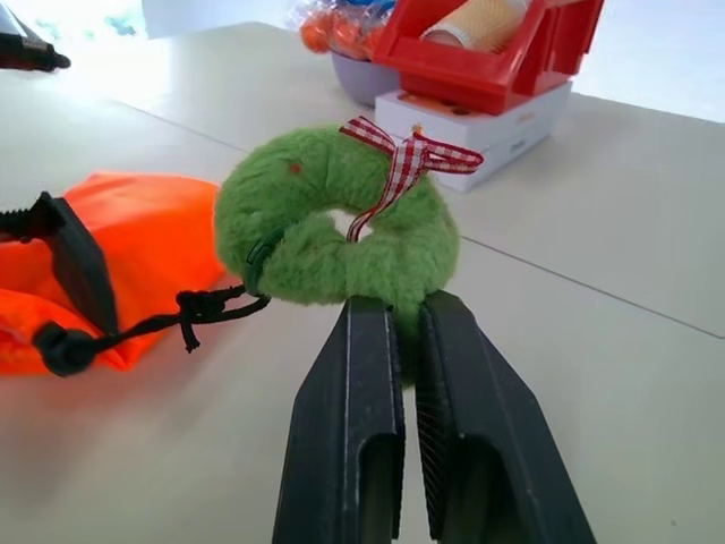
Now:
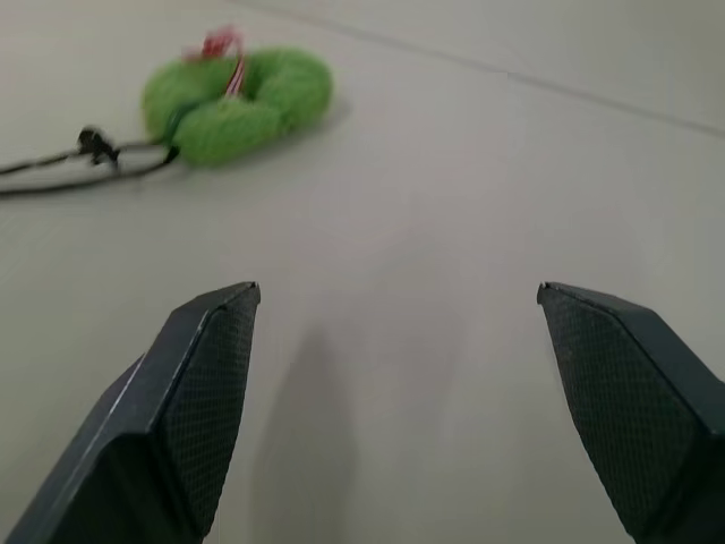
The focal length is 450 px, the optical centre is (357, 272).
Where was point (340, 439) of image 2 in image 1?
out of view
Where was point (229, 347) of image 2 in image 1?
on the gripper
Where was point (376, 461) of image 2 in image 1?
out of view
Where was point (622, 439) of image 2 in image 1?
on the gripper
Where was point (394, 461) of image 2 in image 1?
out of view
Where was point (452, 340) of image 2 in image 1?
out of view
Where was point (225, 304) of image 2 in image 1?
on the gripper
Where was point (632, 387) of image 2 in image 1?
on the gripper
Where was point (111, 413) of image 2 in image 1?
on the gripper
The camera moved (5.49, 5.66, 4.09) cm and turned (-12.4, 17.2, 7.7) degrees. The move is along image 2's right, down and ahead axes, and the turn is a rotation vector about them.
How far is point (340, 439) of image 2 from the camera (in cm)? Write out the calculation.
Same point in image 1: out of view, so can't triangulate
Depth by eye ≈ 11.0 cm
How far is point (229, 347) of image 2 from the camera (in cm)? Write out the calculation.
Same point in image 1: it moves with the camera, so can't triangulate
Depth by eye ≈ 7.9 cm
